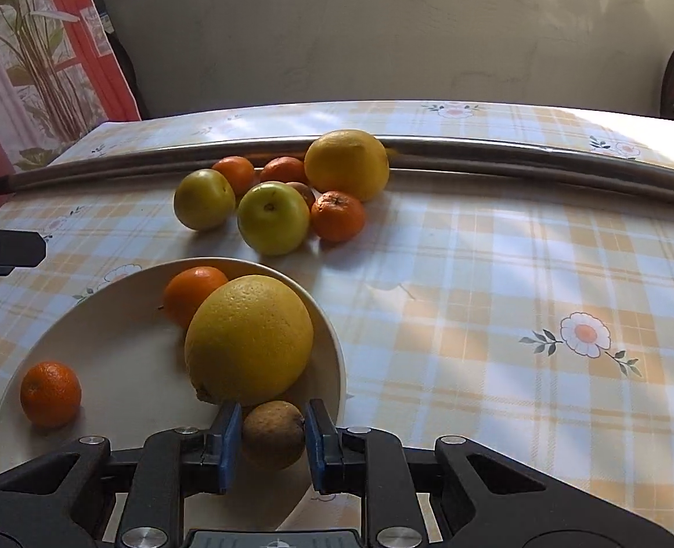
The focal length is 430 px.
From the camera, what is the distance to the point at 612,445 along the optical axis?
6.99 inches

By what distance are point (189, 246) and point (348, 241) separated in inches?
5.33

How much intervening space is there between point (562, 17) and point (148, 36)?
67.30 inches

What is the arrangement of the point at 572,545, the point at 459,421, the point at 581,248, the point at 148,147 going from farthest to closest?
the point at 148,147 → the point at 581,248 → the point at 459,421 → the point at 572,545

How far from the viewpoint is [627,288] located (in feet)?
0.824

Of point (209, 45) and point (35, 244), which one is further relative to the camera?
point (209, 45)

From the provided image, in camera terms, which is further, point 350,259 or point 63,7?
point 63,7

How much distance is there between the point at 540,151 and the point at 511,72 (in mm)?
1368

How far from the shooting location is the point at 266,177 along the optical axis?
14.40 inches

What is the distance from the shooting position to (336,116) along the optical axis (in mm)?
523

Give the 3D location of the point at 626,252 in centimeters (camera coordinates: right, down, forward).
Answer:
(22.1, -2.1, 27.6)

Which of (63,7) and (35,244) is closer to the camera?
(35,244)

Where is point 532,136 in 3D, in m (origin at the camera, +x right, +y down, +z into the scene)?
(0.218, -0.152, 0.427)

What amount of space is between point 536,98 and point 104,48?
149.9cm

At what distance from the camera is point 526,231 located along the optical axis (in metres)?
0.308

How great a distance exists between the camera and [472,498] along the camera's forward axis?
0.218 feet

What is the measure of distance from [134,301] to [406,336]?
0.185 meters

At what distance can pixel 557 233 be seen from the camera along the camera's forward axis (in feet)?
0.988

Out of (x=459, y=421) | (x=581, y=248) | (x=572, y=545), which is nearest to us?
(x=572, y=545)

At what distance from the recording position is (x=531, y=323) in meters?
0.244

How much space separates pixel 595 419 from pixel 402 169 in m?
0.268

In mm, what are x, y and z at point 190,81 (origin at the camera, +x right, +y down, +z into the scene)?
(-634, -890, 1758)

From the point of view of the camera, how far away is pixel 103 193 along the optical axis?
46.9 centimetres
